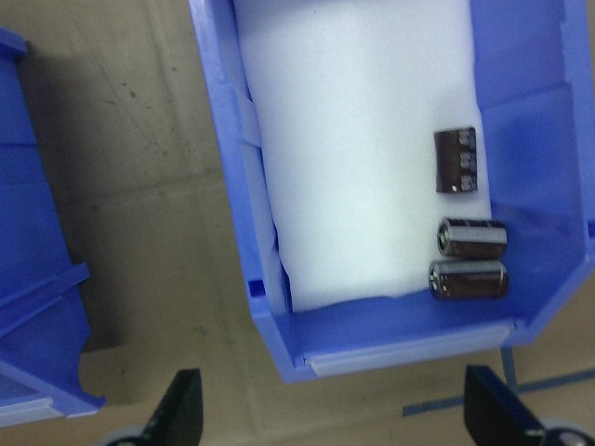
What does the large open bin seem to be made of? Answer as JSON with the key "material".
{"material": "plastic"}
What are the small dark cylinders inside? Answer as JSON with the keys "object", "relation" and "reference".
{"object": "small dark cylinders", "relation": "in", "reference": "open bin"}
Determine whether the spot at [456, 161] is located at a distance greater than 24 centimetres from the camera.
Yes.
Work out how much farther point [164, 258] lies from the camera than point [506, 415] does. Round it.
26 centimetres.
What distance is point [474, 59] from the camera at? Round it.
33 centimetres.
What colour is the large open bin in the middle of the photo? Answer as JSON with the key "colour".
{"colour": "blue"}
